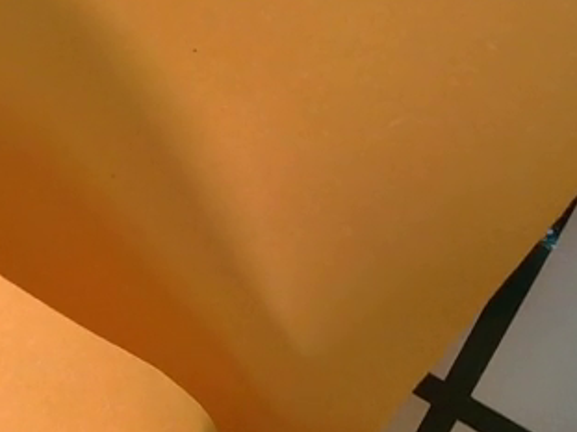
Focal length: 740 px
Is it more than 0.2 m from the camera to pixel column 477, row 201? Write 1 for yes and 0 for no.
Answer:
0
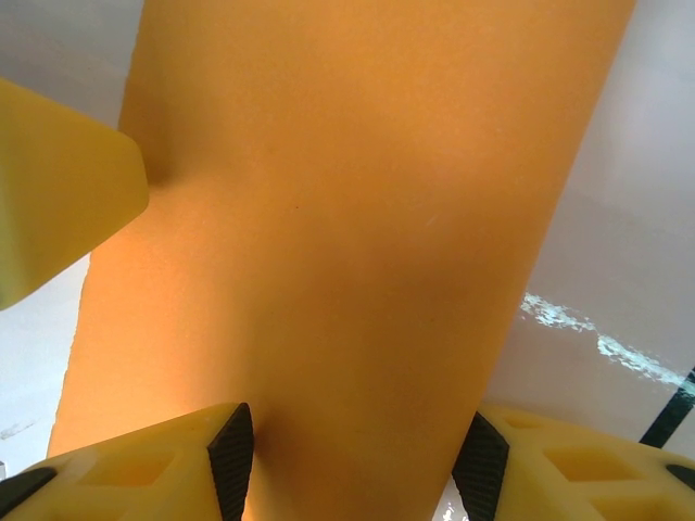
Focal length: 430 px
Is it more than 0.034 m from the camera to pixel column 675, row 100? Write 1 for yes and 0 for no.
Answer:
1
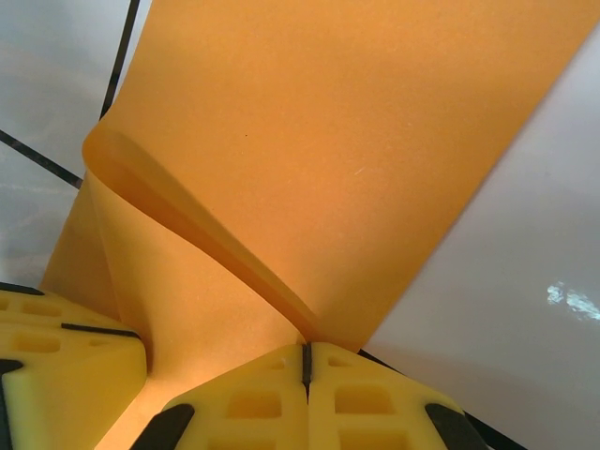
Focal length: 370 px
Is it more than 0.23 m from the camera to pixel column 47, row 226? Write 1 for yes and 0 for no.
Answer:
0
